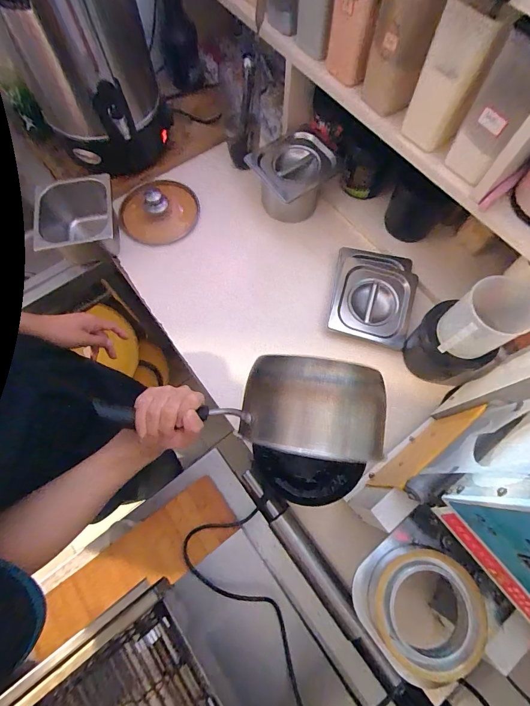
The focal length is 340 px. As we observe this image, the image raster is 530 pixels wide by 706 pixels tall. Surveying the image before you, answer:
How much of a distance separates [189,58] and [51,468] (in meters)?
1.031

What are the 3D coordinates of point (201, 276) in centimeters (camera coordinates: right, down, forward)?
(-15.0, -18.0, 79.6)

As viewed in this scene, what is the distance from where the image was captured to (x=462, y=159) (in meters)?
0.527

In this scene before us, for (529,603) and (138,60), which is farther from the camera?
(138,60)

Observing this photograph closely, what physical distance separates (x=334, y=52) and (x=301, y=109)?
183 millimetres

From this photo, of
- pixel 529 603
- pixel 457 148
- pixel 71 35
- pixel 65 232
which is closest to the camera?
pixel 529 603

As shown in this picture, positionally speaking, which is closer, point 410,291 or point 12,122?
point 410,291

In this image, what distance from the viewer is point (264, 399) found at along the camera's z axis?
37.7 centimetres

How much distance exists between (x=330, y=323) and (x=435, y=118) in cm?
37.6

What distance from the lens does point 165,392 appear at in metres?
0.415

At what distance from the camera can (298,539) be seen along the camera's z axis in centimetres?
55.9

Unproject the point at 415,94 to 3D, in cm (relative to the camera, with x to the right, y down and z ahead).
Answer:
(23.2, -39.8, 52.2)

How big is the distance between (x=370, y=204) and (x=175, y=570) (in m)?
0.850

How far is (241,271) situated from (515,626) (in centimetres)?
74.2

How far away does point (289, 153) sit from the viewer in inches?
30.24

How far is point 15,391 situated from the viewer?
43.6 centimetres

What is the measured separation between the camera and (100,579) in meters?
0.545

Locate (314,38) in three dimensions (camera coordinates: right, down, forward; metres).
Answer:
(0.093, -0.595, 0.639)

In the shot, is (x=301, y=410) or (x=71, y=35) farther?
(x=71, y=35)

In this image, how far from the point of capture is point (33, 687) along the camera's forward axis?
37.2 centimetres

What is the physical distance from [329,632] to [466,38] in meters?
0.860

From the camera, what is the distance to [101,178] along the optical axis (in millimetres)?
755

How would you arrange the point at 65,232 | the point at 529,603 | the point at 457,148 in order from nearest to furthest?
the point at 529,603, the point at 457,148, the point at 65,232
